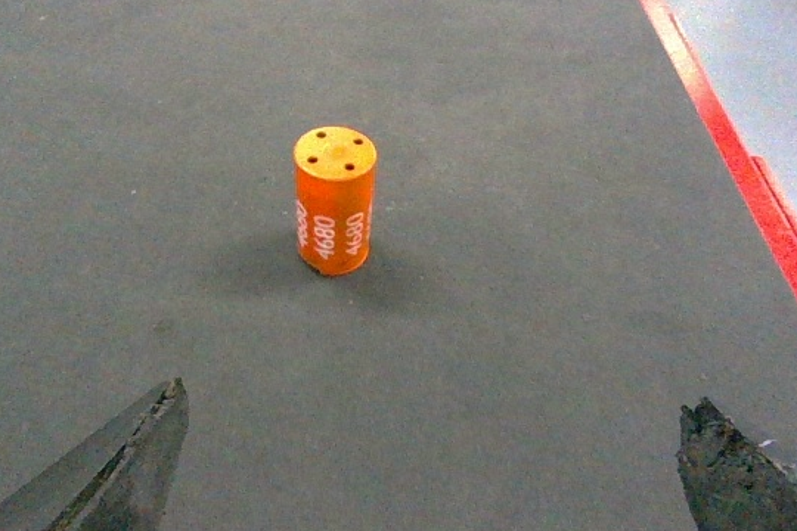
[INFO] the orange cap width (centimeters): 4.2
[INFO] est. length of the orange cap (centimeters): 8.9
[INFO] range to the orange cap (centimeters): 31.3
